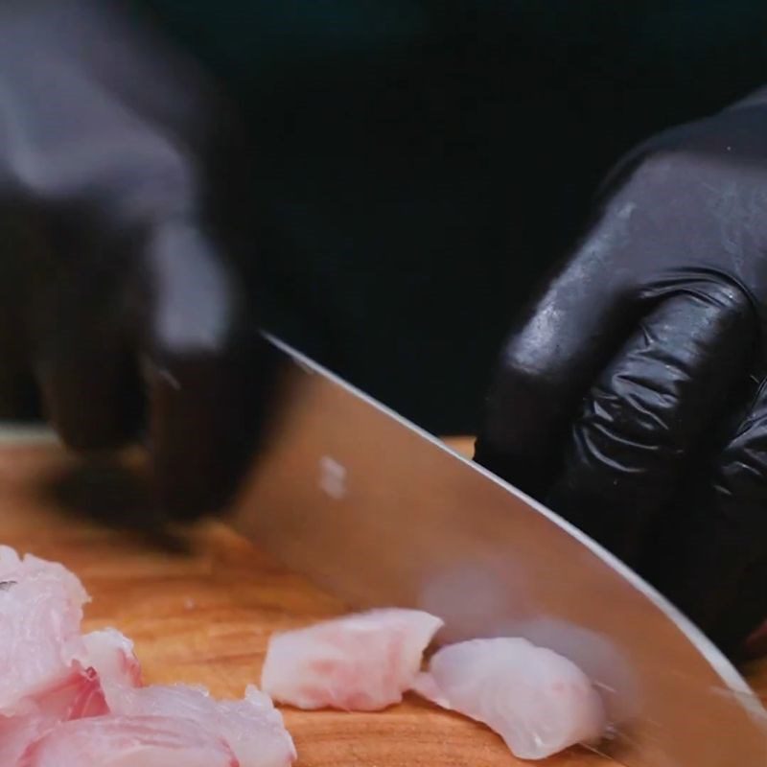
the raw fish fillet at column 516, row 693 range from camera (mm): 359
est. length of the raw fish fillet at column 516, row 693 (mm): 37
